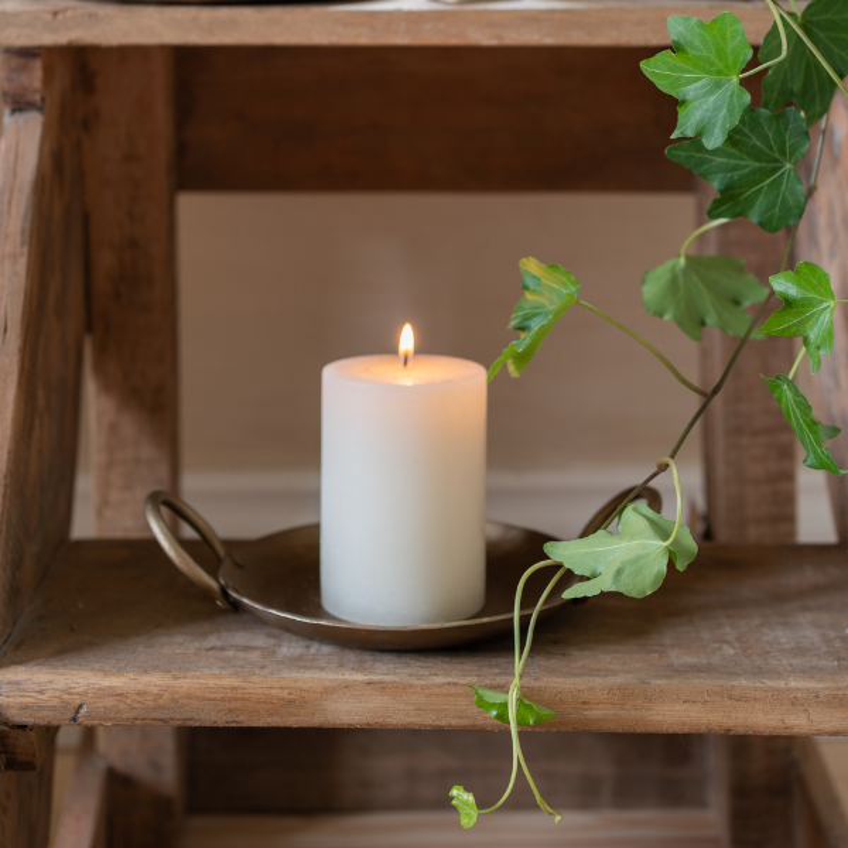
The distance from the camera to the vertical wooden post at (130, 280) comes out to 104.2 cm.
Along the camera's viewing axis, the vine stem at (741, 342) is 83.7 cm out.
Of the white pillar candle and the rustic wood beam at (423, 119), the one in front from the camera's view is the white pillar candle.
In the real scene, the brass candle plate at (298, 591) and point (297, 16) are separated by 30.5 cm, point to point.
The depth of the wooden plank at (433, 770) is 116.1 cm.
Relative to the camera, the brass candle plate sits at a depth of 87.3 cm.
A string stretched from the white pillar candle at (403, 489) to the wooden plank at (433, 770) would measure 41.3 cm.
